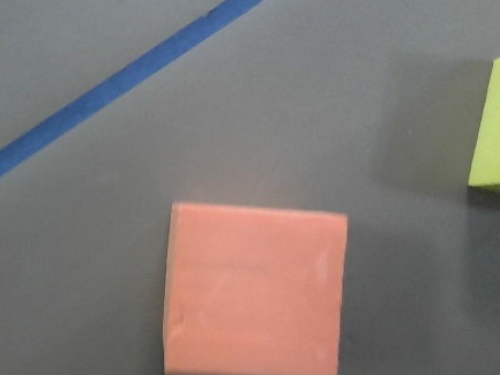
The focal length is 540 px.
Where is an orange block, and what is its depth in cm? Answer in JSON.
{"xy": [253, 279], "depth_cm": 19.0}
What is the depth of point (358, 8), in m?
0.25
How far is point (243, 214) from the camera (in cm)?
19.1
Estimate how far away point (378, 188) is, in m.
0.25
